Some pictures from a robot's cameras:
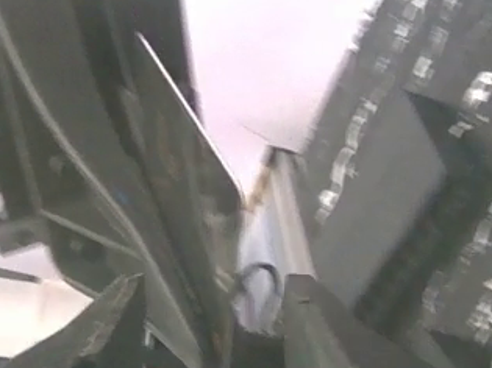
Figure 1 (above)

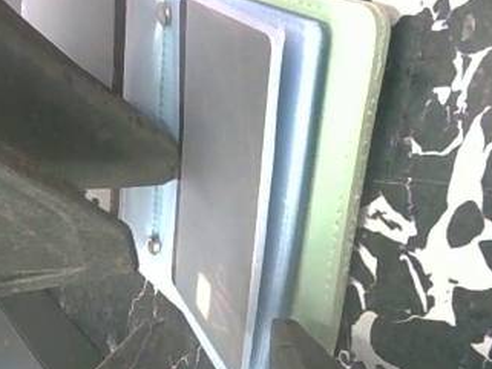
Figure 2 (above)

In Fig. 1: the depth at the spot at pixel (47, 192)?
Around 20.9 centimeters.

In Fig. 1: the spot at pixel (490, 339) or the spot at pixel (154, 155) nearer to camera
The spot at pixel (154, 155) is closer.

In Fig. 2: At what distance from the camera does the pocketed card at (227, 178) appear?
About 16.2 centimeters from the camera.

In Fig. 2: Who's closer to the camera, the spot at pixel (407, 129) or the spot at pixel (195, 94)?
The spot at pixel (407, 129) is closest.

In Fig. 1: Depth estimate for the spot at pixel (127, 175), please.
It's about 18.2 centimeters away.

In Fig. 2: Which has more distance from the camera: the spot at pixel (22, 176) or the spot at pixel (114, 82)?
That would be the spot at pixel (114, 82).

